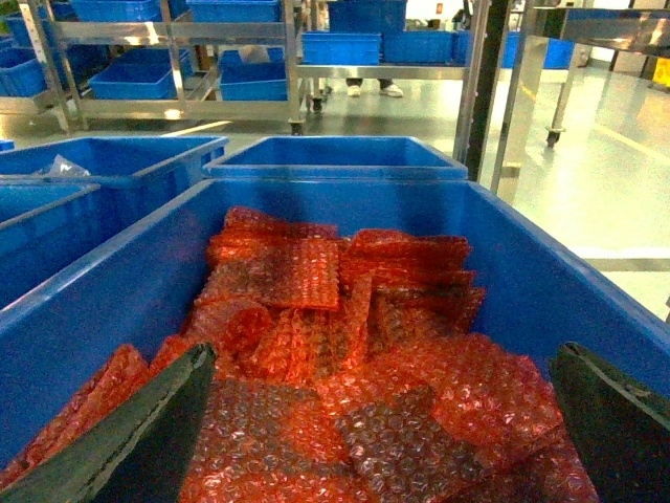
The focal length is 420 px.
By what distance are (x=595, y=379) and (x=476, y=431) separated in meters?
0.17

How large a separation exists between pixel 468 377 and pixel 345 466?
9.6cm

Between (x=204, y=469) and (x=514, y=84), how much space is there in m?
0.76

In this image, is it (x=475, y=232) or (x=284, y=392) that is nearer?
(x=284, y=392)

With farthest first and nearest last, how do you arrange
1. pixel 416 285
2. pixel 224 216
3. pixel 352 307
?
pixel 224 216, pixel 416 285, pixel 352 307

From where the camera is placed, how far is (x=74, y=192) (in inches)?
20.75

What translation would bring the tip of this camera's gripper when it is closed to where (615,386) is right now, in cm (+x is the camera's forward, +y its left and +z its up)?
(-1.8, -4.6, -0.2)

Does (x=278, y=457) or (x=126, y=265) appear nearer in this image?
(x=278, y=457)

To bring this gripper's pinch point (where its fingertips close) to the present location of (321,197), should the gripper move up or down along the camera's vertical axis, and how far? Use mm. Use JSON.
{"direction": "up", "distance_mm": 104}

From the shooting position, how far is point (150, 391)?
0.260 feet

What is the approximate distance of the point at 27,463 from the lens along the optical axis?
0.21 meters

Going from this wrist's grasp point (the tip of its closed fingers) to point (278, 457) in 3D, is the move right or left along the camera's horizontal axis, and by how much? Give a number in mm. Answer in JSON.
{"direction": "left", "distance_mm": 42}

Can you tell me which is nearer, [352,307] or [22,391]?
[22,391]

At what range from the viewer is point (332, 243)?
481 mm

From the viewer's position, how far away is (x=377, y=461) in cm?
22.4

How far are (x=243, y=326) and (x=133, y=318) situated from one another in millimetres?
83

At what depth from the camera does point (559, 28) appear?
657mm

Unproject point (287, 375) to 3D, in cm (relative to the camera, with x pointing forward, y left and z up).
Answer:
(30.2, 3.9, -8.3)

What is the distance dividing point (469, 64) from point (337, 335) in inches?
23.84

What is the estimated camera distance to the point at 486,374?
26.7 centimetres

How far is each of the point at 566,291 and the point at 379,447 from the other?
16.2 cm

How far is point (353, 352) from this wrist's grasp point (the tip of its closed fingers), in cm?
21.4

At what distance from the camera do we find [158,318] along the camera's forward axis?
0.36 metres

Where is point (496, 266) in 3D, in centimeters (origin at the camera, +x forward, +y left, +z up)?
(40.9, -15.1, -0.6)

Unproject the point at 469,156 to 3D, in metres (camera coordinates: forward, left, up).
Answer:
(0.797, -0.244, 0.197)

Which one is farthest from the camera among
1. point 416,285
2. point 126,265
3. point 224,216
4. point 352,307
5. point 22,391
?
point 224,216

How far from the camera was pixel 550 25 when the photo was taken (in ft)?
2.17
